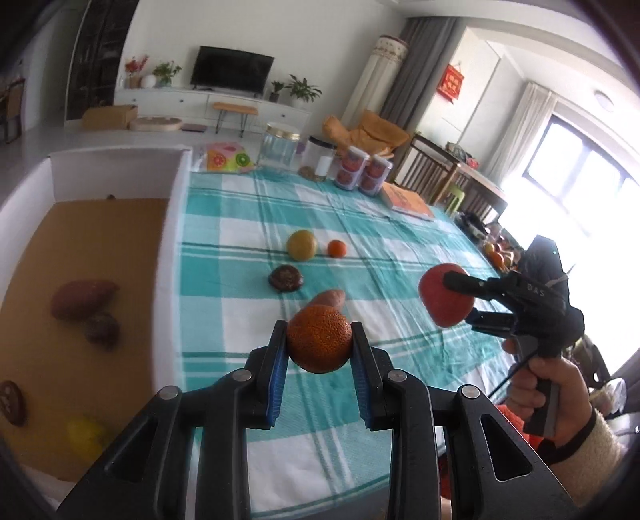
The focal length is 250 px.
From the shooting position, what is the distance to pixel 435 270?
23.4 centimetres

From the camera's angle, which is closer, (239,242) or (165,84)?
(239,242)

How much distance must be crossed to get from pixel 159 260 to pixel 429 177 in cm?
257.0

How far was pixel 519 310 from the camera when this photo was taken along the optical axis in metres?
0.176

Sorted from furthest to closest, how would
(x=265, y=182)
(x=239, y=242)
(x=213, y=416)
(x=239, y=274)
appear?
(x=265, y=182), (x=239, y=242), (x=239, y=274), (x=213, y=416)

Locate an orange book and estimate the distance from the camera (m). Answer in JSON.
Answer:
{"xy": [408, 202], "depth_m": 0.759}

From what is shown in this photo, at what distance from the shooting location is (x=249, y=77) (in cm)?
208.9

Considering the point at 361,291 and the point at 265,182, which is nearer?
the point at 361,291

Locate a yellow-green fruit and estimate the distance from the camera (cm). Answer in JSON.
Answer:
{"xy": [302, 245], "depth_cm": 37.4}

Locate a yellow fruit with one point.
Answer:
[84,436]

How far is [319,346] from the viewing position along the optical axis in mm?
101

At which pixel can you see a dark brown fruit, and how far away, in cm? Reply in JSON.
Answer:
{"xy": [285, 278], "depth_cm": 32.9}

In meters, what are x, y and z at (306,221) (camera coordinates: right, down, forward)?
(-0.020, -0.087, 0.492)

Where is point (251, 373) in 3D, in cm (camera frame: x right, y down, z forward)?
(-2.3, 3.9, 8.0)

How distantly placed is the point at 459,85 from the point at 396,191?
236.8cm

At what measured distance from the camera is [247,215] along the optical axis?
0.435m

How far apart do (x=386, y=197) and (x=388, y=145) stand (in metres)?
1.851

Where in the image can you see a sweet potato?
(330,300)

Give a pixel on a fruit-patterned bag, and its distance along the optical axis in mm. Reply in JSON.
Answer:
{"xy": [228, 158], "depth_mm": 513}

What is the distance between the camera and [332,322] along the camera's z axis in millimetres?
106

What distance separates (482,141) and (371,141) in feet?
5.967

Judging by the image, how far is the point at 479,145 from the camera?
255.3 cm

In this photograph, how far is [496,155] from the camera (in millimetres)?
2568
